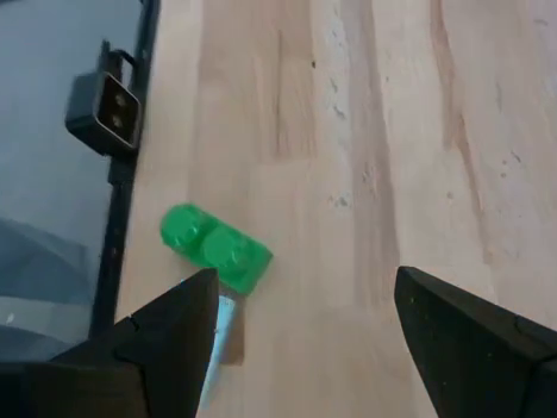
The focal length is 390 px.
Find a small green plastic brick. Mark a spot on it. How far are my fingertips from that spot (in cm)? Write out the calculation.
Where the fingertips would meet: pixel (305, 283), depth ~ 10.9 cm
Small green plastic brick: pixel (217, 248), depth ~ 21.6 cm
Forward = object depth - fingertip depth = 21.6 - 10.9 = 10.7 cm
Right of the fingertips ~ -3.9 cm
Down from the fingertips ~ -0.1 cm
Distance = sqrt(forward**2 + right**2 + down**2) = sqrt(10.7**2 + (-3.9)**2 + (-0.1)**2) = 11.4 cm
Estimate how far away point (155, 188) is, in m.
0.28
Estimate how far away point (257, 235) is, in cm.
24.9
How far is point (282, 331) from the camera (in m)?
0.23
